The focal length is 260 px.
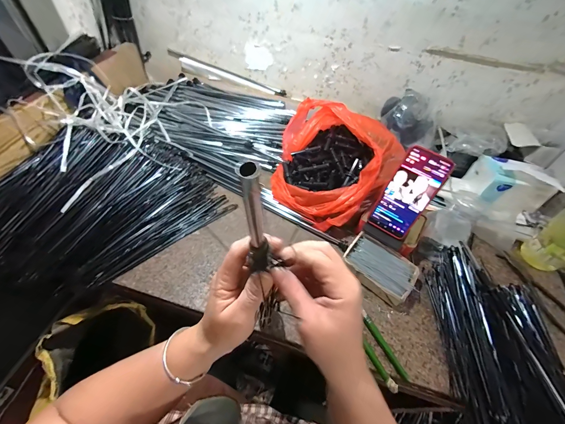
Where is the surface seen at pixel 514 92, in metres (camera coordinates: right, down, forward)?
(0.574, -0.297, 0.632)

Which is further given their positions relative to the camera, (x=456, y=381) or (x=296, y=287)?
(x=456, y=381)

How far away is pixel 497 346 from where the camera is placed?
41.9 cm

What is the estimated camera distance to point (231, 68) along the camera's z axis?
30.81 inches

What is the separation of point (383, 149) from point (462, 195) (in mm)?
224

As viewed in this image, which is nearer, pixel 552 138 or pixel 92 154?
pixel 92 154

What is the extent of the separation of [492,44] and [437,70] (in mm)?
109

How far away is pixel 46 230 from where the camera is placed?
461 millimetres

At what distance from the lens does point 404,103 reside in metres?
0.659

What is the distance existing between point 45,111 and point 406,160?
2.459 feet

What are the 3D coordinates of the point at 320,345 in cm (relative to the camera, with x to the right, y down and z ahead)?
(3.0, 10.4, 20.1)

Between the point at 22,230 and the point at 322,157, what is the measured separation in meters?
0.604

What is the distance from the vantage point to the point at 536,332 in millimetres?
441

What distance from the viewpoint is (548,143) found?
64.0 centimetres

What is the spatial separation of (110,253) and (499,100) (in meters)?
0.961

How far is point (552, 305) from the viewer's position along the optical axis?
0.504m

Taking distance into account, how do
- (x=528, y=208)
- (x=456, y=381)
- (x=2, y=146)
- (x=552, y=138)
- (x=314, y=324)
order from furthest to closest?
(x=552, y=138), (x=528, y=208), (x=2, y=146), (x=456, y=381), (x=314, y=324)

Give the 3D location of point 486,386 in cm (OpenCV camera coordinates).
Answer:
(31.0, 26.5, 38.8)

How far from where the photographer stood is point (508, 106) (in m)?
0.659

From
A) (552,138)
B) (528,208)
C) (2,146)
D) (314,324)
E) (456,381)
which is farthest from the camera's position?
(552,138)

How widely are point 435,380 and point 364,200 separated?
1.090 ft

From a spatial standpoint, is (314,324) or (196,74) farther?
(196,74)

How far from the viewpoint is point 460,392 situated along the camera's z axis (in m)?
0.395
